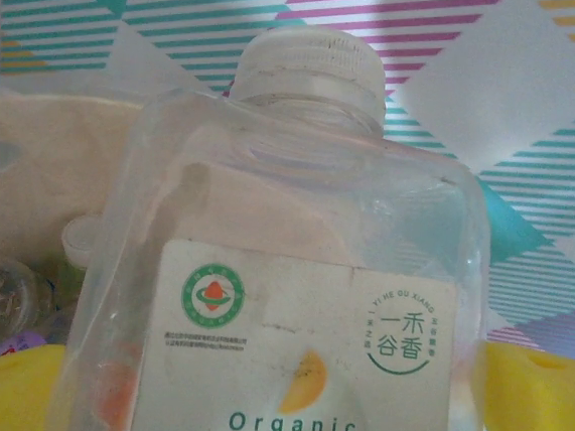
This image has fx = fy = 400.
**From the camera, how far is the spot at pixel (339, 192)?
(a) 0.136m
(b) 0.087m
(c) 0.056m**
b

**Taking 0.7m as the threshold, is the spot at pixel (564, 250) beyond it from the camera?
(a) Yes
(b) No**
b

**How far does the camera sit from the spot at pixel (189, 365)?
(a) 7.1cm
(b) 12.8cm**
a

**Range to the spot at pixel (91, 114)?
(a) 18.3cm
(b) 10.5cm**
a

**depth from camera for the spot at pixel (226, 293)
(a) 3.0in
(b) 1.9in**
a

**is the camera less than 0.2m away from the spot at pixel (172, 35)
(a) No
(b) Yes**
a

